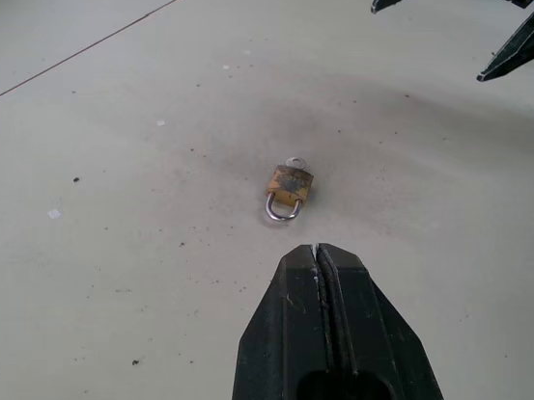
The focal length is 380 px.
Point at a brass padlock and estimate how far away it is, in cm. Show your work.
Position in the image: (291, 182)
Edge pixels: (269, 183), (306, 195)
Size in the image = √((306 − 269)² + (195 − 183)²) = 39 px
Physical size ≈ 2.3 cm
Distance = focal length × physical size ÷ size in the image = 380 × 2.3 ÷ 39 = 22.4 cm
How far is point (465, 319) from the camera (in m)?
0.188
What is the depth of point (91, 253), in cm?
17.9
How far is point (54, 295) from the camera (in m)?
0.163
